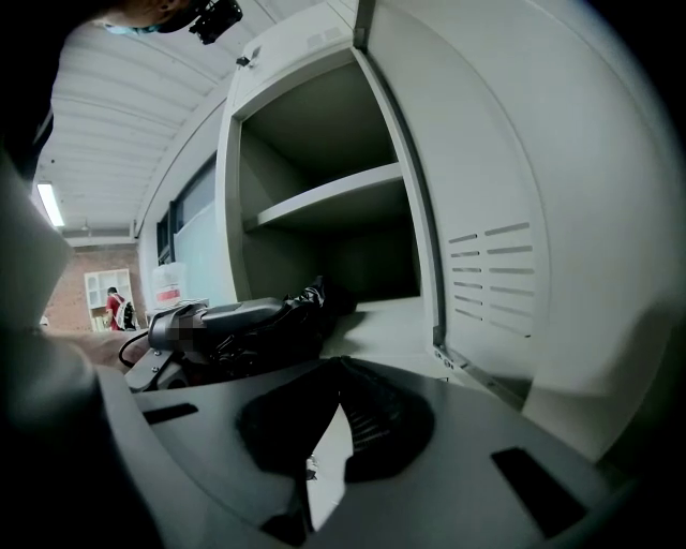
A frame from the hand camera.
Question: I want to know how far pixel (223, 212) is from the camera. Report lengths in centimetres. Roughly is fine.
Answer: The camera is 20 centimetres from pixel (223, 212).

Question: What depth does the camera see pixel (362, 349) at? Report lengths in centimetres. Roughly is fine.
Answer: Its depth is about 18 centimetres.

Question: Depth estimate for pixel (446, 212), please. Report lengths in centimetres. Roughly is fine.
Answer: Roughly 11 centimetres from the viewpoint.

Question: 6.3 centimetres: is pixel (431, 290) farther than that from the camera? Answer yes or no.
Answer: yes

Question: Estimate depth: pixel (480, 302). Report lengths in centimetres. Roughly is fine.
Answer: 8 centimetres, roughly.

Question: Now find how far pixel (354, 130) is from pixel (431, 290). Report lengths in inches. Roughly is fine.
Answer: About 16 inches, straight-line.

